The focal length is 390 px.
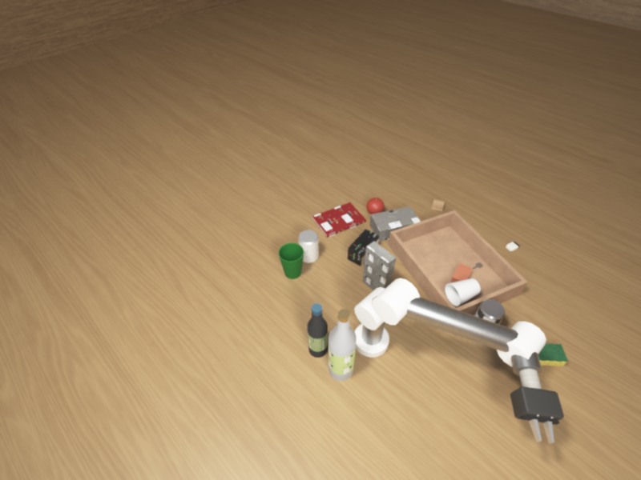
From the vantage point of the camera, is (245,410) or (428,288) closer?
(245,410)

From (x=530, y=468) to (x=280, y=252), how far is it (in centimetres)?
95.5

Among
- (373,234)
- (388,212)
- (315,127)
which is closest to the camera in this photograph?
(373,234)

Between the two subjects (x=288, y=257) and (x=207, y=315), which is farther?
(x=288, y=257)

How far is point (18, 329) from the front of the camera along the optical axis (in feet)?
4.30

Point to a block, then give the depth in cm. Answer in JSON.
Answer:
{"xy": [461, 273], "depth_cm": 141.9}

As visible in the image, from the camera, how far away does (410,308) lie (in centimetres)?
99.9

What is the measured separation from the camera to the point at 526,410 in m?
0.89

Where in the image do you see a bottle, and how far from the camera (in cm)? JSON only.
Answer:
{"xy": [317, 333], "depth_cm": 112.5}

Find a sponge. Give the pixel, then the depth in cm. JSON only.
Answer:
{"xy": [553, 355], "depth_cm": 118.7}

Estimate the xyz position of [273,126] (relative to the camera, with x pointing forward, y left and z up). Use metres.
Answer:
(2.198, 0.262, 0.638)

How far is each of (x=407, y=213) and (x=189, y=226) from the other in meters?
0.90

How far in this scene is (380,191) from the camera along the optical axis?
1.79 m

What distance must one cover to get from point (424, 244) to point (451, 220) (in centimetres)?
16.4

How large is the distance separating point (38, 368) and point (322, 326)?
2.935 ft

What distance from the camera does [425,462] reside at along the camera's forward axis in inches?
40.24

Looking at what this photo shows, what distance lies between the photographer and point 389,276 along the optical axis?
1.31 m

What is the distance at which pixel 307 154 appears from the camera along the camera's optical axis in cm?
200.4

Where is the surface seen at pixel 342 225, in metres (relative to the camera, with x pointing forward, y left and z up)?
(1.620, -0.091, 0.061)

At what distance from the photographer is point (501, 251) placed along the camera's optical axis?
1527 mm

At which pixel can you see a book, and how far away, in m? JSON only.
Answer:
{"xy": [338, 219], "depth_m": 1.644}
